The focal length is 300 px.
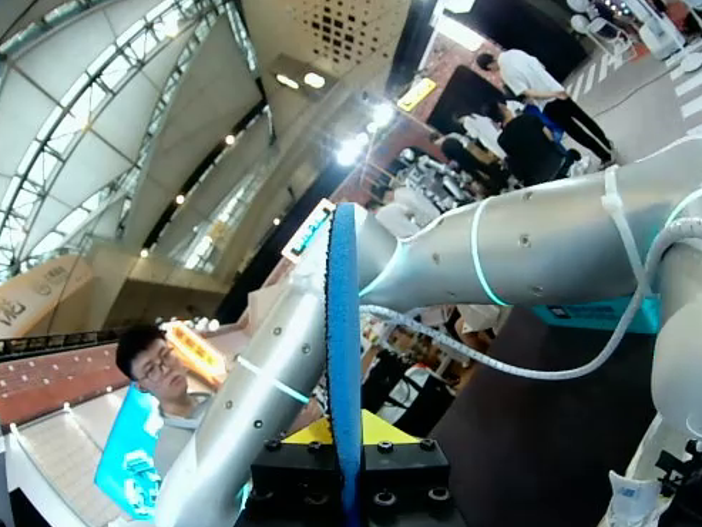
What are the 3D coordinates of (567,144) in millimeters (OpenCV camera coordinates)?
(2500, -1495, 2649)

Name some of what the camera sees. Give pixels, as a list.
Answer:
- insole [342,322]

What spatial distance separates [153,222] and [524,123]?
6.10 metres

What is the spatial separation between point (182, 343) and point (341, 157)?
498.3 centimetres

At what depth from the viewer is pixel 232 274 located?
7.23 m

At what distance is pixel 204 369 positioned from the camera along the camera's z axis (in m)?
4.34

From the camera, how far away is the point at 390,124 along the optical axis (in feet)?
18.85

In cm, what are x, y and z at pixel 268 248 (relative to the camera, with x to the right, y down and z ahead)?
(-198.0, -38.7, 704.7)

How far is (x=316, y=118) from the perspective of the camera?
609.0 cm

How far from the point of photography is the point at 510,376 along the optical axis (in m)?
0.69

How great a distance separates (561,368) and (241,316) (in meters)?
7.26

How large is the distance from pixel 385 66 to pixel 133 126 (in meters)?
4.85

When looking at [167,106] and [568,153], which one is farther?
[167,106]

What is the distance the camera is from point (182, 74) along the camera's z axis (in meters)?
3.69

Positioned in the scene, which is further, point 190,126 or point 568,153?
point 190,126

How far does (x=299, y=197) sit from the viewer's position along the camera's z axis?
7.00 m

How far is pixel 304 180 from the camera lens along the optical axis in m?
6.81

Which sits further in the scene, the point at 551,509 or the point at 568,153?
the point at 568,153
